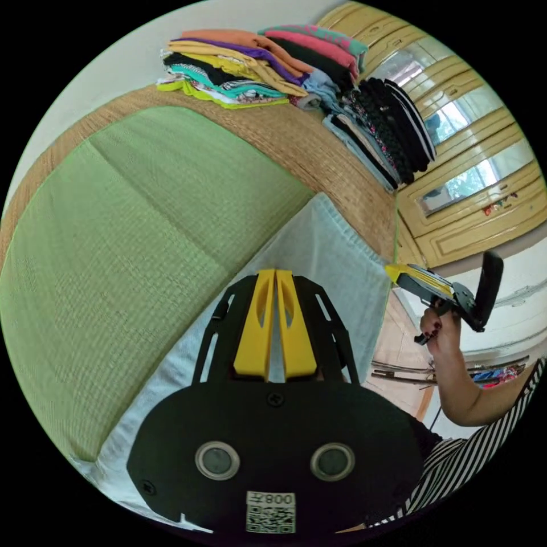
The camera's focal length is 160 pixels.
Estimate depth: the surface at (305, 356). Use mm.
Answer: The picture puts the surface at (305, 356) at a depth of 66 mm.
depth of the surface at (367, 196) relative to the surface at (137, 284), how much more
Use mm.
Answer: The camera's distance to the surface at (367, 196) is greater than its distance to the surface at (137, 284) by 180 mm.
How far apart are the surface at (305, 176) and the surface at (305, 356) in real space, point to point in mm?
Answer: The distance of the surface at (305, 176) from the surface at (305, 356) is about 240 mm.
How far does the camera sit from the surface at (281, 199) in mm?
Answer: Seen from the camera, the surface at (281, 199) lies at a depth of 178 mm.
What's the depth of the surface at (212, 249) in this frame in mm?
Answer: Relative to the camera, the surface at (212, 249) sits at a depth of 133 mm.
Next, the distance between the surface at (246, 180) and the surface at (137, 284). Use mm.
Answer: The direct distance between the surface at (246, 180) and the surface at (137, 284) works out to 155 mm.
